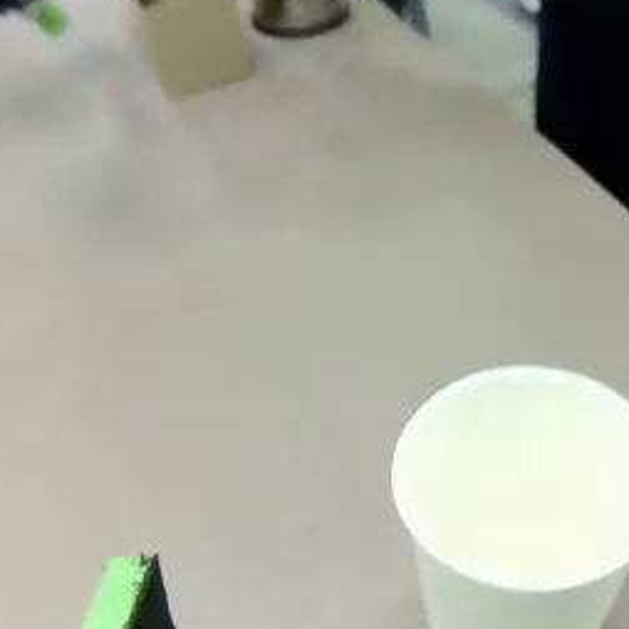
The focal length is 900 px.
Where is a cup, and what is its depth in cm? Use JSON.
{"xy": [528, 546], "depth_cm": 34.8}
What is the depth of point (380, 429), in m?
0.506
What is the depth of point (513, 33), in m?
2.650
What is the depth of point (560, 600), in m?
0.263
